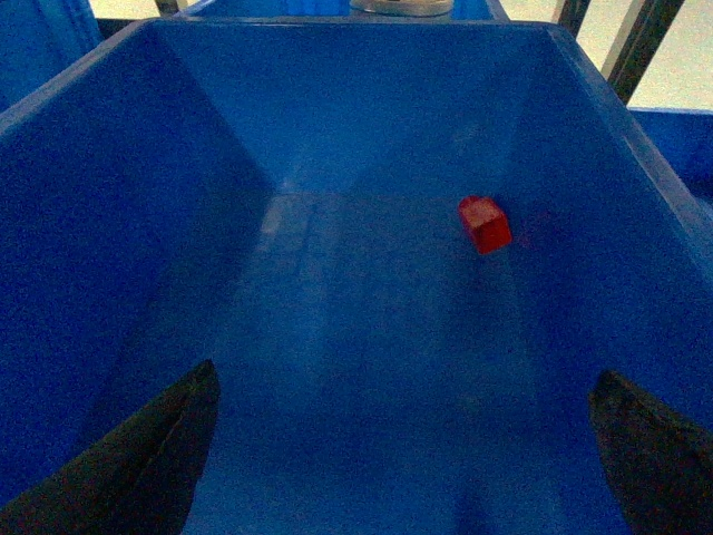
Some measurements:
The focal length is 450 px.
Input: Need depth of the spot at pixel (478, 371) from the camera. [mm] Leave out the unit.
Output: 329
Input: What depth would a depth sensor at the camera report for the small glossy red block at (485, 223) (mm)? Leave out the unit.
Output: 399
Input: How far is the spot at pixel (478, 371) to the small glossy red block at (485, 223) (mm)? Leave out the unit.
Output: 140
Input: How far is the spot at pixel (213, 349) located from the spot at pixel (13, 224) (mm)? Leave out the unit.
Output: 154
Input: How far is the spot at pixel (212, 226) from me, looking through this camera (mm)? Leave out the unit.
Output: 441
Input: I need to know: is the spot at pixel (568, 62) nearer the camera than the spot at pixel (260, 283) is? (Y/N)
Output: Y
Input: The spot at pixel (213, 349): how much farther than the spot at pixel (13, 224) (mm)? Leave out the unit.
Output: 106
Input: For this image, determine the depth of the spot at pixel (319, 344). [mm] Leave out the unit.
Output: 347
